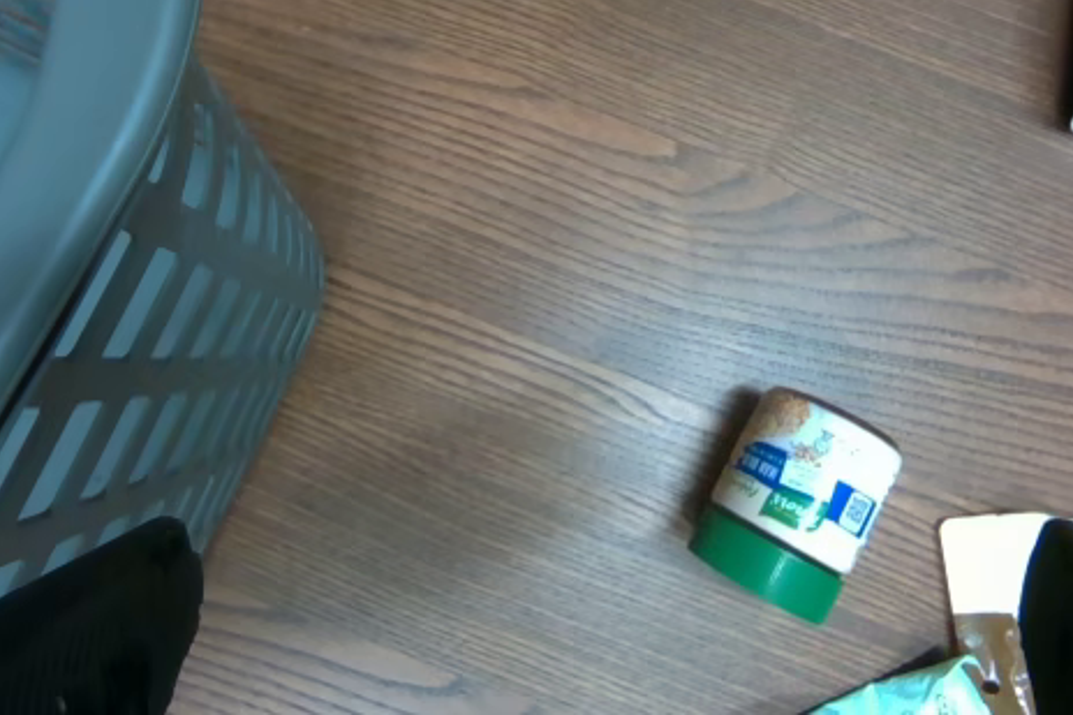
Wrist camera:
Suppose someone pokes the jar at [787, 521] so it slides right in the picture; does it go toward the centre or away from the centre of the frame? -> away from the centre
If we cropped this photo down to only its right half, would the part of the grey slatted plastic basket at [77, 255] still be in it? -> no
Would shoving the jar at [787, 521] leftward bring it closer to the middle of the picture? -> yes
